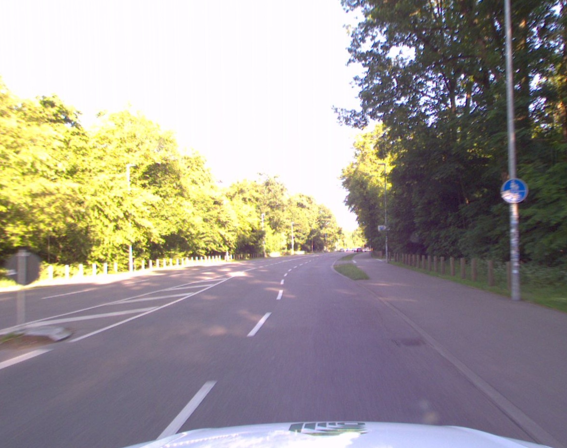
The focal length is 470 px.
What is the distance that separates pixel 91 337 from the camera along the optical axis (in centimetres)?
852

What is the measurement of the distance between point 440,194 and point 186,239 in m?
35.4

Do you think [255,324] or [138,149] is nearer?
[255,324]

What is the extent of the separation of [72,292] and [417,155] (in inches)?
689

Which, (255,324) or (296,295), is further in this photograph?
(296,295)

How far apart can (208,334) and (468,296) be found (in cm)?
741

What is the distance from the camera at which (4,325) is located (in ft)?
33.4

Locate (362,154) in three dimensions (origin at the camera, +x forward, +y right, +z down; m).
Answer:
(63.93, 11.20, -9.33)

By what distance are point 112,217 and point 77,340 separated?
94.8 feet

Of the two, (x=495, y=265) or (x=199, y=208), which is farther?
(x=199, y=208)

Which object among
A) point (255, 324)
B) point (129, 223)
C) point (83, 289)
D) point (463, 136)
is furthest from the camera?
point (129, 223)

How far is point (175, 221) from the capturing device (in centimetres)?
4320

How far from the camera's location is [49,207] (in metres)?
30.4

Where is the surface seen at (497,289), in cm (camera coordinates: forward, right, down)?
(1295, 625, 188)

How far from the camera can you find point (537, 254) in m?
15.7

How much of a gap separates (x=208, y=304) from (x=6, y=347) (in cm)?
587

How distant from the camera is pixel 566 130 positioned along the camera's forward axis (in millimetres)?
16555

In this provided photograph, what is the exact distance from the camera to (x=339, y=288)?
1672 cm

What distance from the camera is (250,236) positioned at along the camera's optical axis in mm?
75137

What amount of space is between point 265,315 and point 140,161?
32.4m

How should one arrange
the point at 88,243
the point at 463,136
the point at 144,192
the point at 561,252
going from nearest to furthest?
the point at 561,252 → the point at 463,136 → the point at 88,243 → the point at 144,192

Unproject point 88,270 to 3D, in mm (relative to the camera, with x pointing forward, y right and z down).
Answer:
(33362, -13258, 3267)

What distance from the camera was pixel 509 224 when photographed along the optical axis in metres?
17.1
